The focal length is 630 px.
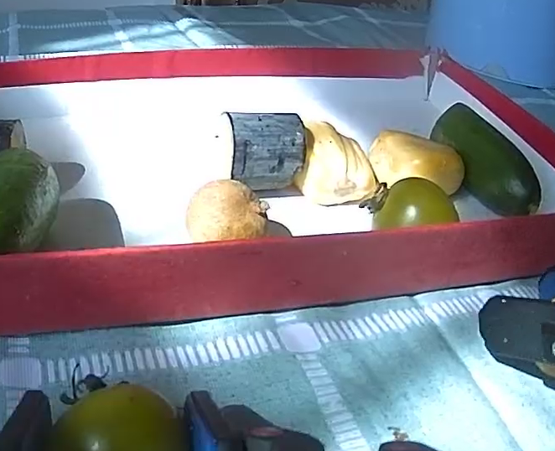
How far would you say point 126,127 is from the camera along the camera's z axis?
1.028 feet

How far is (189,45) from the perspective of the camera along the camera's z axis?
1.605ft

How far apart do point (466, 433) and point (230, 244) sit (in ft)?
0.31

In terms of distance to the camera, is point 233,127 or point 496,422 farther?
point 233,127

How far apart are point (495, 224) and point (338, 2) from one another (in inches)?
24.10

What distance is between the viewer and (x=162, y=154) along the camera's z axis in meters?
0.29

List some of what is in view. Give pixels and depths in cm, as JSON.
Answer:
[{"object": "red tray", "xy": [222, 287], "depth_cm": 19.7}, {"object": "brown round fruit", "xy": [226, 212], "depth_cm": 21.8}]

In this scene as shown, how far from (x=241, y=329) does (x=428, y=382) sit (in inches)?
2.56

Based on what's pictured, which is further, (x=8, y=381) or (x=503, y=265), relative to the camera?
(x=503, y=265)

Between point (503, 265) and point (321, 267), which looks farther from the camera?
point (503, 265)

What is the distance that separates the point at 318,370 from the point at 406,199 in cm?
7.4

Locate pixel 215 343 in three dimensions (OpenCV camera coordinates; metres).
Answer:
(-0.019, 0.038, 0.198)

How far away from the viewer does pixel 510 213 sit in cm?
28.0

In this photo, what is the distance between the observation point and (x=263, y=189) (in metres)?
0.27

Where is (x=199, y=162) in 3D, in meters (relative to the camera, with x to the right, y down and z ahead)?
(-0.037, -0.030, 0.293)

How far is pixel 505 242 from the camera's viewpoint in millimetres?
231

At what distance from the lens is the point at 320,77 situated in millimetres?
381

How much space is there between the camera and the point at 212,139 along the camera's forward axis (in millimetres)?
314
